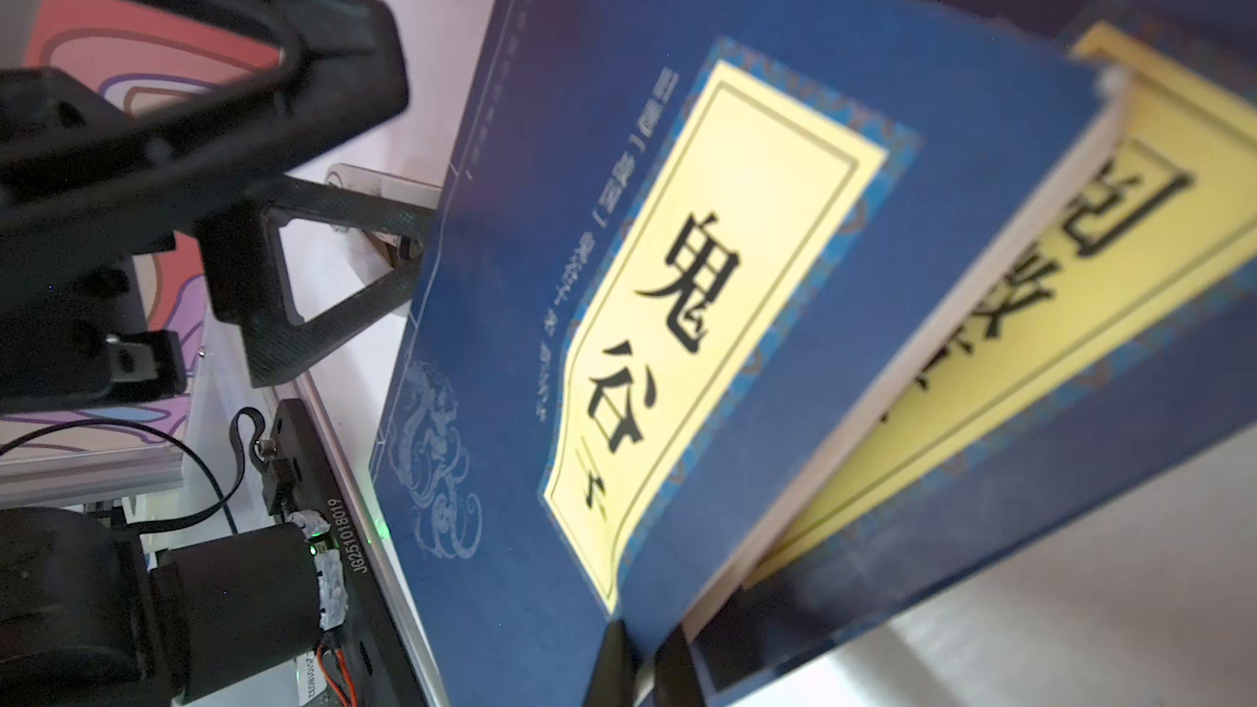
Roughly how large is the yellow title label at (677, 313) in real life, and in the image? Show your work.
True size ≈ 9.5 cm
Opposite edges: (555, 516), (804, 104)
Size in pixels = sqrt((804 - 555)^2 + (516 - 104)^2) = 481 px
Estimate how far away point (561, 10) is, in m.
0.111
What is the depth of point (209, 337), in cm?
41.0
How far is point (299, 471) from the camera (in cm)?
28.3
